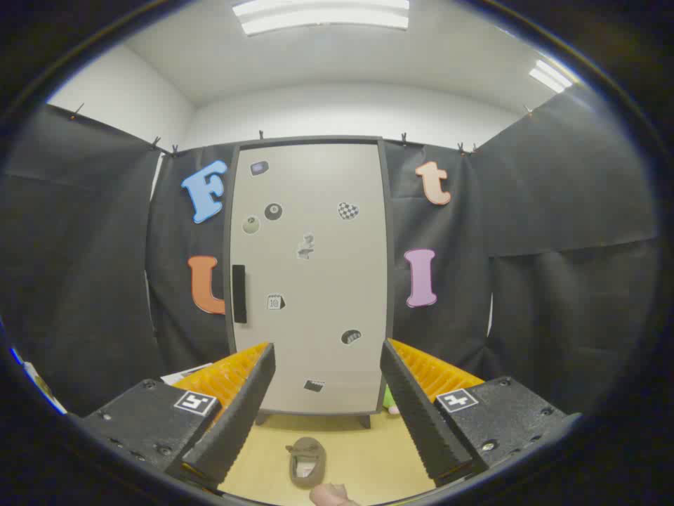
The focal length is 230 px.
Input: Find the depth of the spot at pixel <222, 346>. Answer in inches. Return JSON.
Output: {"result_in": 38.9}
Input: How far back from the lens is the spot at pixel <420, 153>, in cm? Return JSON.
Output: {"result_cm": 119.2}
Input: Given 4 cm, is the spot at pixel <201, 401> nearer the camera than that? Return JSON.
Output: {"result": false}
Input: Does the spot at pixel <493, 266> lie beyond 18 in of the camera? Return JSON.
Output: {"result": true}
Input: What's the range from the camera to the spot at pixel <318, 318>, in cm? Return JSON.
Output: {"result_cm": 50.0}
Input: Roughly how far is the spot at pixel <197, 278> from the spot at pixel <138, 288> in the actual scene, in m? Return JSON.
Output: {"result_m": 0.388}
